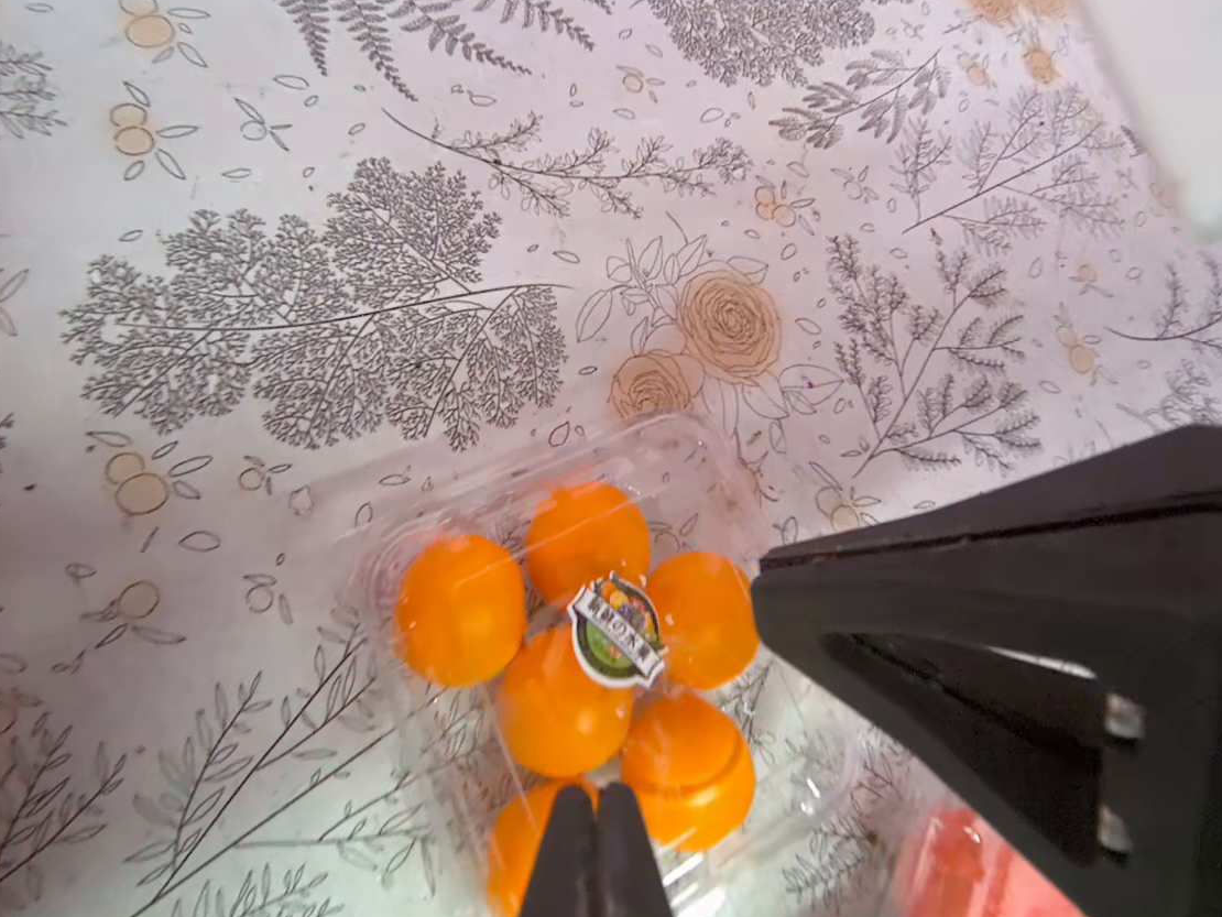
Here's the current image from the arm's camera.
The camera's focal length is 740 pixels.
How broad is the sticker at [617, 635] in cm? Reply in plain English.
About 2.0 centimetres across.

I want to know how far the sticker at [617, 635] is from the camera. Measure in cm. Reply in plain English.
The camera is 17.0 centimetres from the sticker at [617, 635].

